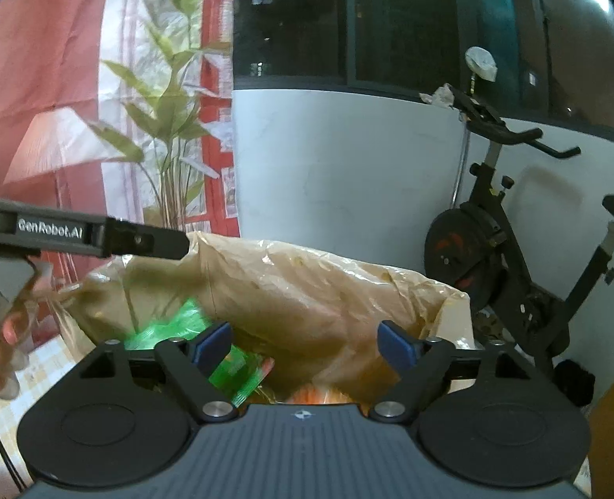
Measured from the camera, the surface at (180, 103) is 59 cm away.
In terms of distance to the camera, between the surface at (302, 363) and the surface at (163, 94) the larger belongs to the surface at (163, 94).
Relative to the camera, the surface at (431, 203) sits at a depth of 138 cm.
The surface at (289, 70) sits 112 cm from the camera.
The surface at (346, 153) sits 117 cm from the camera.
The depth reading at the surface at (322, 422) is 5 cm.
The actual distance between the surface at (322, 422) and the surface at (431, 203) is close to 149 cm.
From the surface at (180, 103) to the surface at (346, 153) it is 74 cm.
